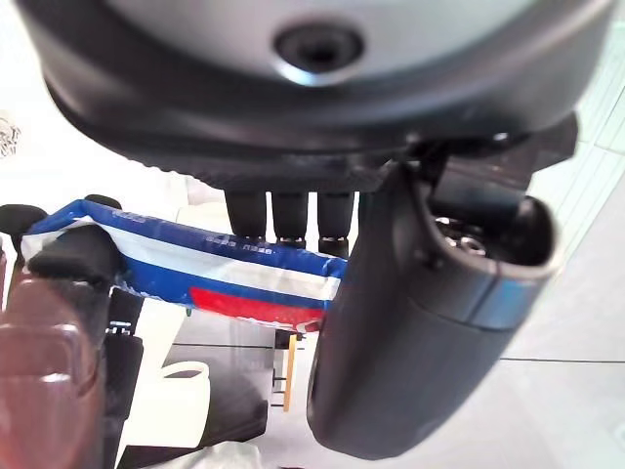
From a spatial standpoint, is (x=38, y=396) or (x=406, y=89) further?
(x=38, y=396)

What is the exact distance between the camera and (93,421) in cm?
9.7

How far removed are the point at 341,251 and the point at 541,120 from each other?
110mm

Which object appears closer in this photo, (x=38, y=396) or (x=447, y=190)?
(x=447, y=190)

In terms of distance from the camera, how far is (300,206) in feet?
0.463

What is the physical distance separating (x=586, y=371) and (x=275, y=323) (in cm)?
116.9

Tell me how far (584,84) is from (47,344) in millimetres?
142

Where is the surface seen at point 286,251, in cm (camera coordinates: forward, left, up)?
(12.3, 1.1, -0.3)

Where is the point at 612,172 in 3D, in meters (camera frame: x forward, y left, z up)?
(0.655, -0.677, 0.164)

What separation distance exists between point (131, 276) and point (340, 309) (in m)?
0.104

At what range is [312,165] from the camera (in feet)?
0.207

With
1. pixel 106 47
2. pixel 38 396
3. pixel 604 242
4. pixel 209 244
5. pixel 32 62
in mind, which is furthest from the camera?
pixel 604 242

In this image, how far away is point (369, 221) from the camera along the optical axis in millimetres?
62

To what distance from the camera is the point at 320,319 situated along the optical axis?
128 millimetres

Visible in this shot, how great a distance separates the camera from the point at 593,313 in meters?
0.805

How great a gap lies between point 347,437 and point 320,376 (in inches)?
0.60

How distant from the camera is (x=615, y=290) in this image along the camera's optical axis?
78.1 cm

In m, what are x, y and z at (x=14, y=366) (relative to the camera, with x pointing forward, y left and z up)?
(0.083, 0.086, -0.035)

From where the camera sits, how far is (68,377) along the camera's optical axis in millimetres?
88

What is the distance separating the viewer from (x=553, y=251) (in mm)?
48

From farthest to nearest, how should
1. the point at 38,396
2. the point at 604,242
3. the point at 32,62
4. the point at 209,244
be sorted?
1. the point at 604,242
2. the point at 32,62
3. the point at 209,244
4. the point at 38,396

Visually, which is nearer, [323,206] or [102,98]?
[102,98]
